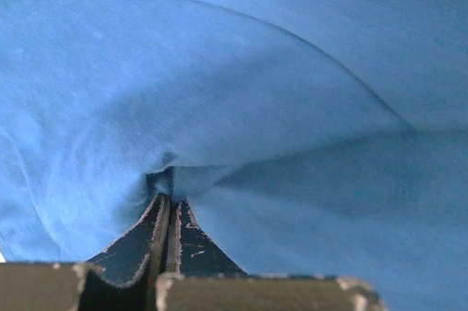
**What left-right shift would put the TCP in line with the blue cloth located at 290,83? Report lengths in centimetres. No need to be exact. Reply in plain English.**
Should be 4 centimeters right.

**Along the direction of approach, how far does the blue cloth located at 290,83 lie ahead of the tips? Report lengths in centimetres. No need to be exact. Reply in plain English.**
About 2 centimeters, forward only.

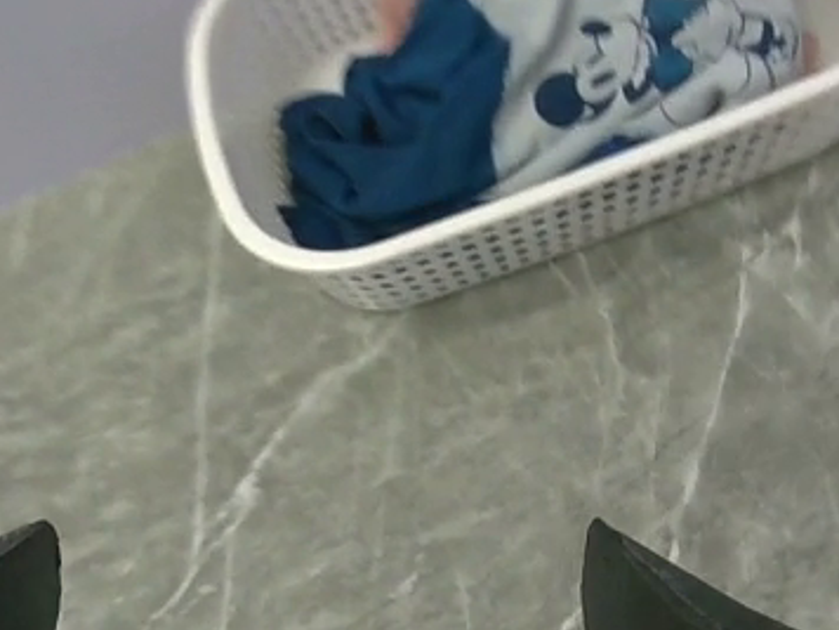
**What left-right shift would put the TCP in line with the blue cloth located at 646,17? Report lengths in centimetres. No need to be exact. Reply in plain English.**
Should be 14 centimeters right.

**Along the direction of approach, how far does the blue cloth located at 646,17 lie ahead of the tips? Report lengths in centimetres. No need to be exact. Reply in plain English.**
About 35 centimeters, forward only.

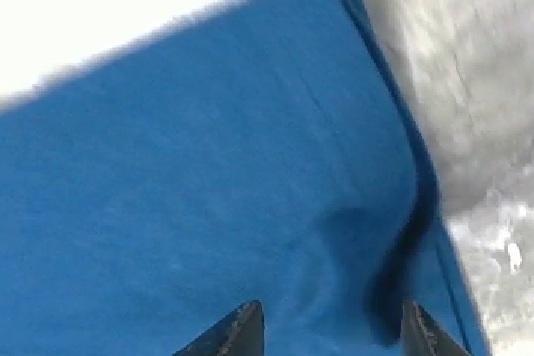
**What left-right shift would put the TCP in line with the blue cloth located at 240,160? Report lengths in centimetres. No need to be exact. Reply in plain English.**
Should be 3 centimeters left.

**Along the direction of approach, how far does the blue cloth located at 240,160 lie ahead of the tips? Report lengths in centimetres. No need to be exact. Reply in plain English.**
About 5 centimeters, forward only.

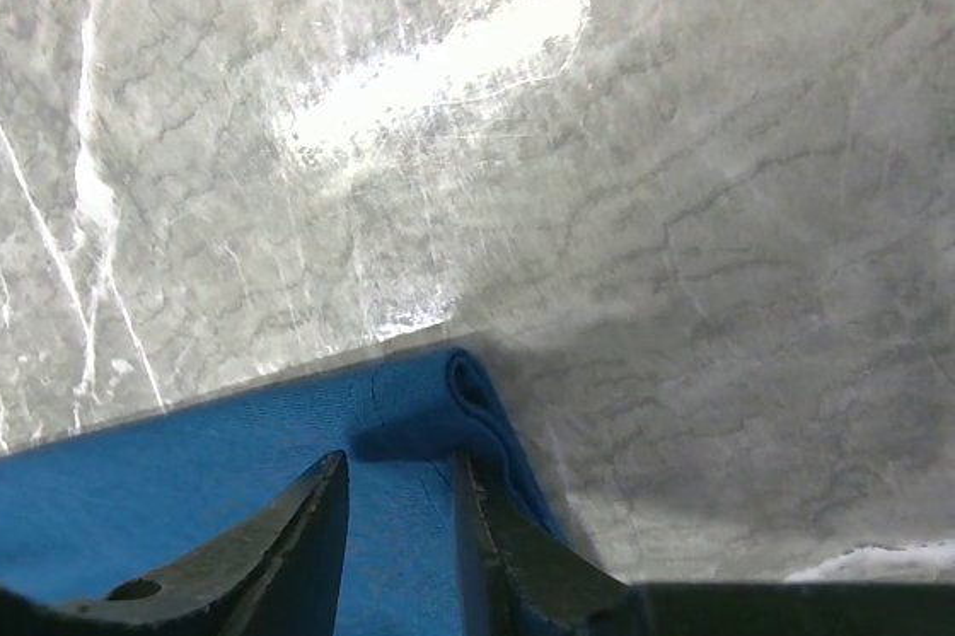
**What left-right shift would put the TCP in line with the blue cloth located at 58,520? Report lengths in centimetres. No need to be exact. Reply in plain English.**
Should be 14 centimeters left.

**Along the direction of approach, how far does the blue cloth located at 58,520 lie ahead of the tips? Report lengths in centimetres. No need to be exact. Reply in plain English.**
About 5 centimeters, forward only.

